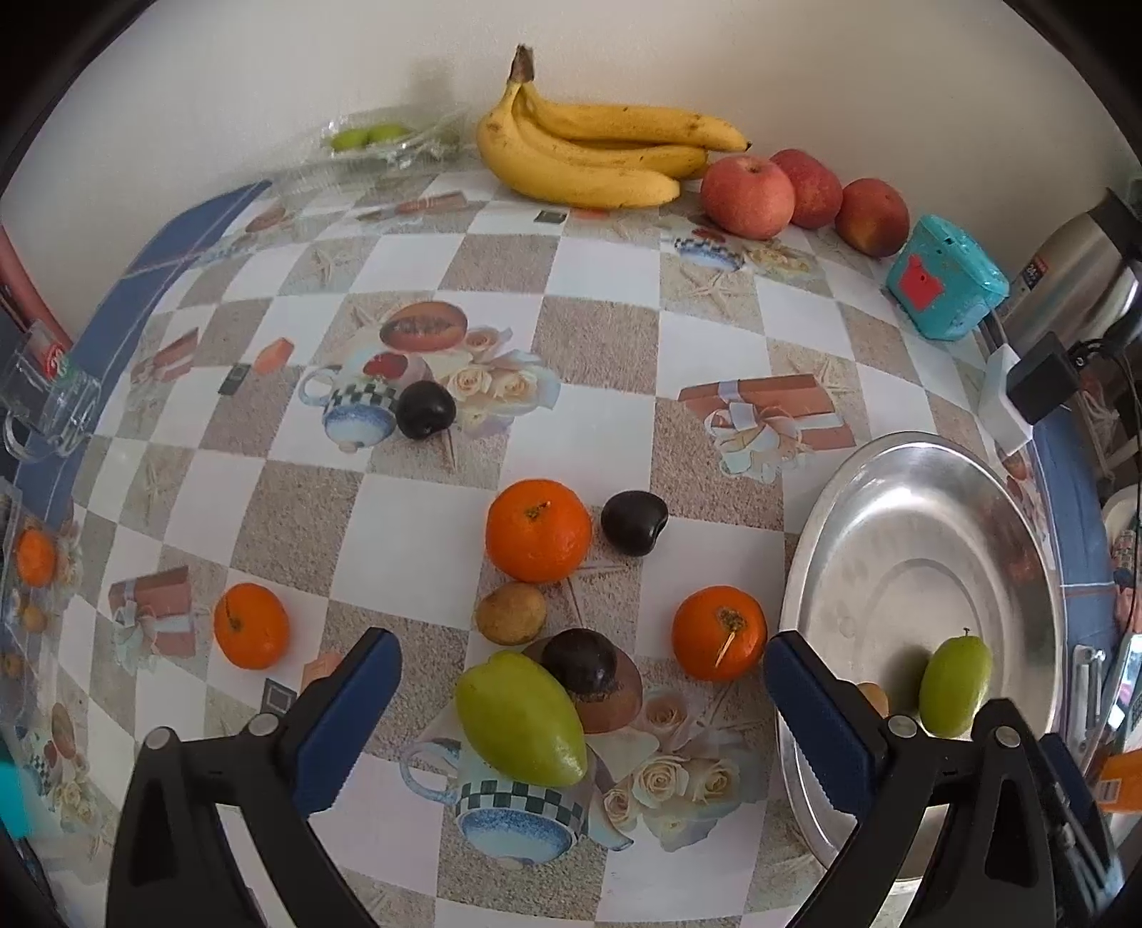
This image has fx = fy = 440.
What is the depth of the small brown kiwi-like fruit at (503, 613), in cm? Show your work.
Actual size ≈ 2.6 cm
Edge pixels: (475, 613), (545, 613)
Size in pixels = 545 - 475 = 70 px
Distance from the camera = focal length * actual size / size in pixels = 440 * 2.6 / 70 = 16.3 cm
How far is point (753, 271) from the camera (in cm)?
25.4
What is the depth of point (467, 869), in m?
0.126
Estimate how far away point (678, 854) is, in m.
0.132
